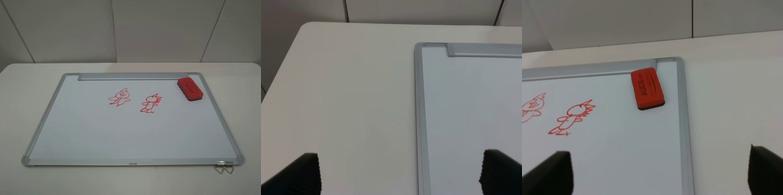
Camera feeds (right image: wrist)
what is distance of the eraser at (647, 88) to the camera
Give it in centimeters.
About 51.8 centimeters
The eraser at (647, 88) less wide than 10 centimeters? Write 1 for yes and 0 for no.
1
